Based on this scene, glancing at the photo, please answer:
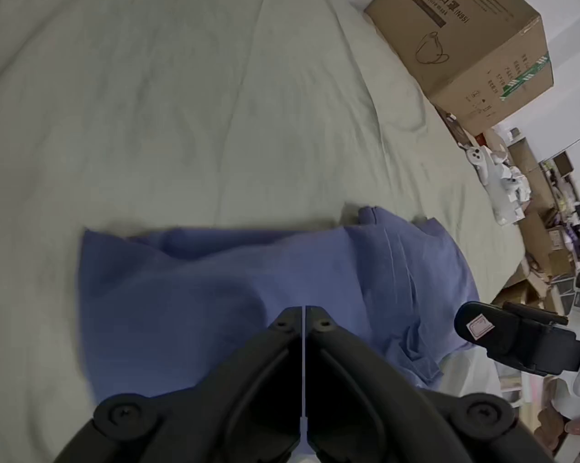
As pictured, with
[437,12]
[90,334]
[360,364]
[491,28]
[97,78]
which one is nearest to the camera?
[360,364]

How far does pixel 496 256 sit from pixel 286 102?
0.64m

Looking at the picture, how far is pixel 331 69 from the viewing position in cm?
34.4

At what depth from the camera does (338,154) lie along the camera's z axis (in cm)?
27.4

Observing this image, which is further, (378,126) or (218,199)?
(378,126)

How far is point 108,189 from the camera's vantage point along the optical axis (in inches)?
5.46

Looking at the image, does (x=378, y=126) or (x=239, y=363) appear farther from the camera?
(x=378, y=126)

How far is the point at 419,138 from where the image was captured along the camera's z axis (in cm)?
44.1

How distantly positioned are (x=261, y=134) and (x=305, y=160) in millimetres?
50

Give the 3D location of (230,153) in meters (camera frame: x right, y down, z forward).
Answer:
(-0.049, -0.062, 0.198)

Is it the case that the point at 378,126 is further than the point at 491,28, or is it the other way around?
the point at 491,28

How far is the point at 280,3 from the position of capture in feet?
1.16

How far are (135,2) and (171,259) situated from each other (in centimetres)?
30.1

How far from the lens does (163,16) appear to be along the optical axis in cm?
20.1

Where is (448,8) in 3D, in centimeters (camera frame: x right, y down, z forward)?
(54.1, -74.9, 54.2)

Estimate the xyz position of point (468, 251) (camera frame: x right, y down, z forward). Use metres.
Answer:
(0.334, 0.046, 0.412)

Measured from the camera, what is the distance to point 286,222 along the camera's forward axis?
0.682 feet

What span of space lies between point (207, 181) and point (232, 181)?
19mm

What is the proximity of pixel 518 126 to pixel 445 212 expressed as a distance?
8.906ft

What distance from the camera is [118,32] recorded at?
0.17 metres

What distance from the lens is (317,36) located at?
1.213ft

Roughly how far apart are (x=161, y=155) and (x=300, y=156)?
5.02 inches

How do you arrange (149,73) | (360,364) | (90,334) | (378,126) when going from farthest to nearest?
(378,126) > (149,73) > (90,334) > (360,364)
